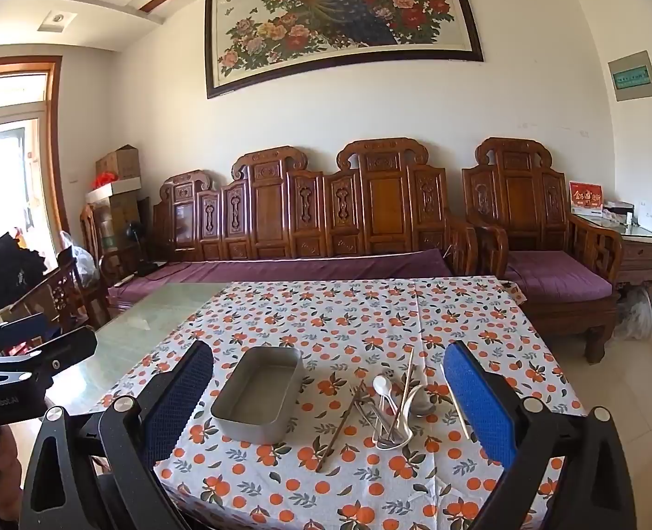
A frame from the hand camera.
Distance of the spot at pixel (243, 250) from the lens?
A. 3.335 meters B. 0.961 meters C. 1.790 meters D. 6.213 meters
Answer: C.
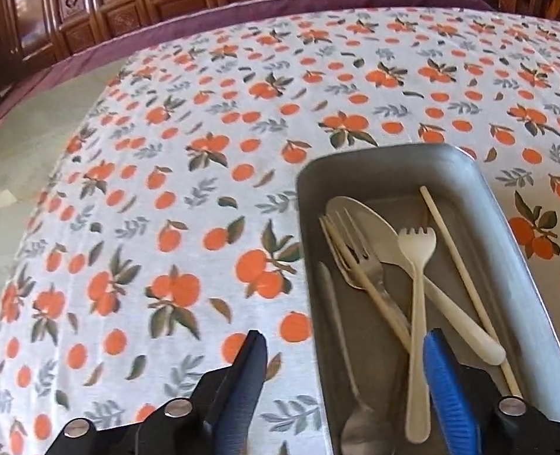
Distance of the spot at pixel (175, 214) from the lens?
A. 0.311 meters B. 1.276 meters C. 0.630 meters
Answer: A.
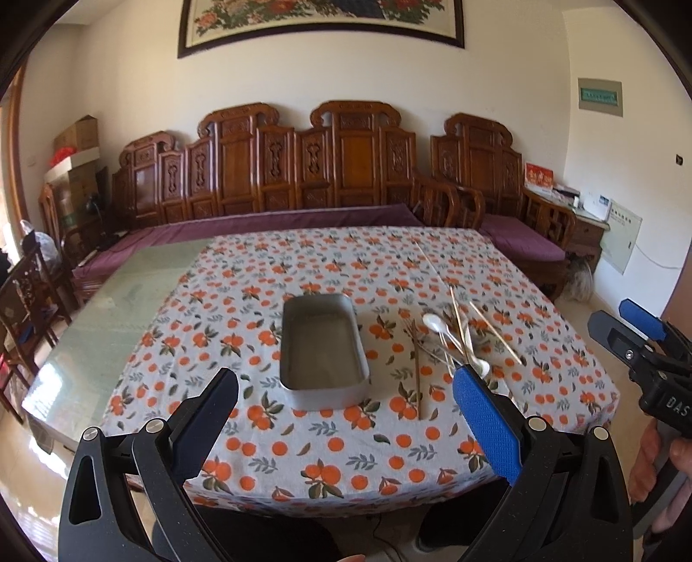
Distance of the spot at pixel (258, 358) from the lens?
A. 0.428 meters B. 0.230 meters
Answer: A.
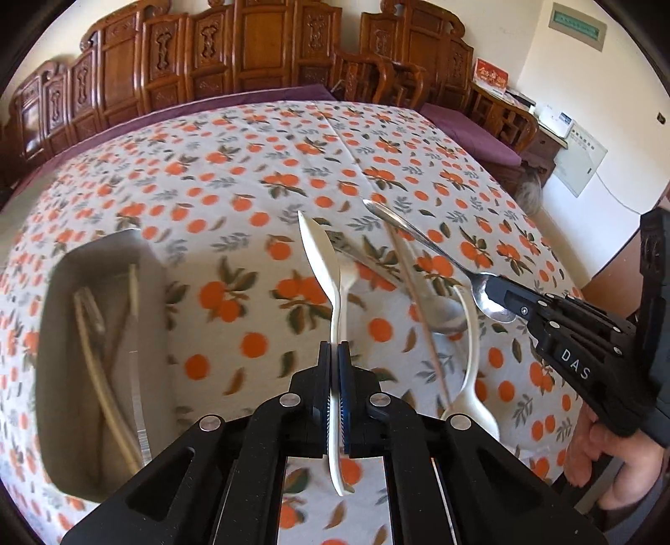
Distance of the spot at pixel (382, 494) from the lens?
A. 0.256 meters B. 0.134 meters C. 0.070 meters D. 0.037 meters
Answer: B.
